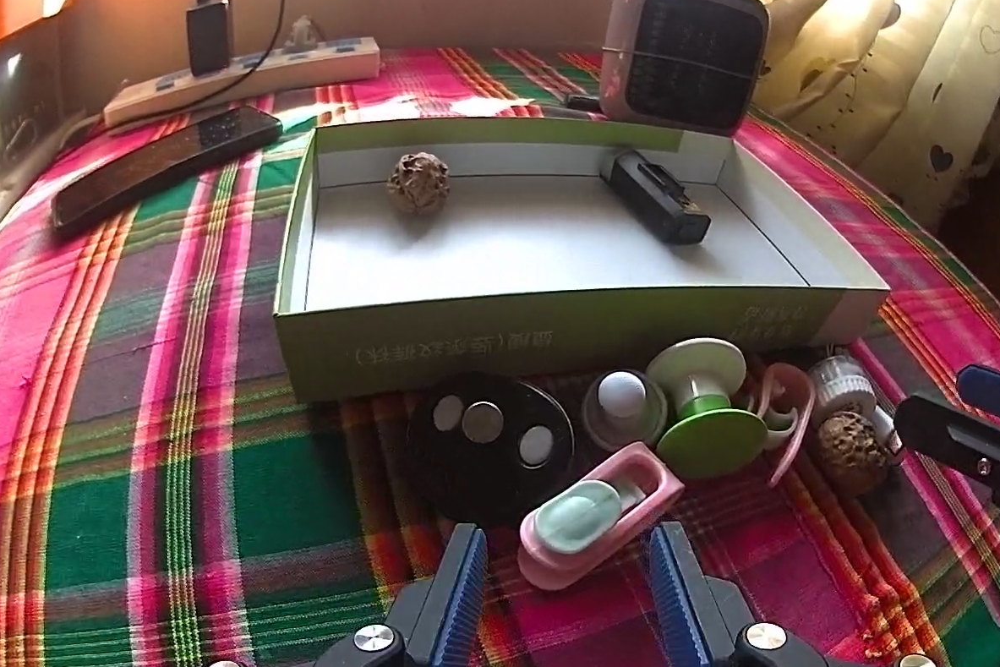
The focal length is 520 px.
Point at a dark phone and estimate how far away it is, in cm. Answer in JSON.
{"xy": [170, 165], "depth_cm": 21.1}
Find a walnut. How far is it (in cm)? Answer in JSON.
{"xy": [418, 181], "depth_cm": 19.9}
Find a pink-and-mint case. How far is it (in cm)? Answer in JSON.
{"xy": [600, 516], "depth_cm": 12.0}
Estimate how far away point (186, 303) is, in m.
0.165
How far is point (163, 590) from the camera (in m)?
0.102
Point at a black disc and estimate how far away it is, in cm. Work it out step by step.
Position in the image: (490, 446)
Edges: (422, 492), (553, 397)
Size in the image = sqrt((553 - 422)^2 + (492 - 397)^2) = 162 px
True size ≈ 4.4 cm
Distance = focal length * true size / size in the image = 520 * 4.4 / 162 = 14.1 cm
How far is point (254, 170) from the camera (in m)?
0.233
